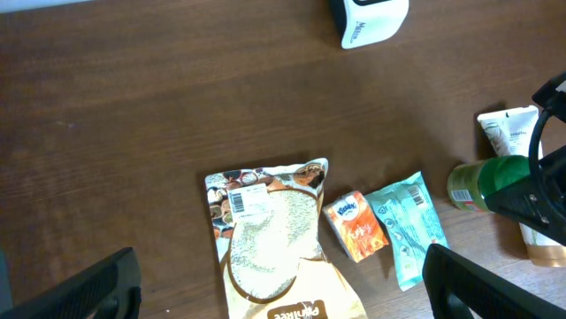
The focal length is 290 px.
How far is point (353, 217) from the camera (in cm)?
35.0
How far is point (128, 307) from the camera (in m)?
0.09
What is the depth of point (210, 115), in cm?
38.3
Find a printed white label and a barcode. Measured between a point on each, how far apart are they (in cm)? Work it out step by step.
Printed white label: at (248, 198), depth ≈ 35.7 cm
Barcode: at (461, 195), depth ≈ 36.8 cm
Gap in the image plane ≈ 27.2 cm
Depth gap = 36.8 - 35.7 = 1.1 cm
Distance = √(gap in the image plane² + depth gap²) = √(27.2² + 1.1²) = 27.2 cm
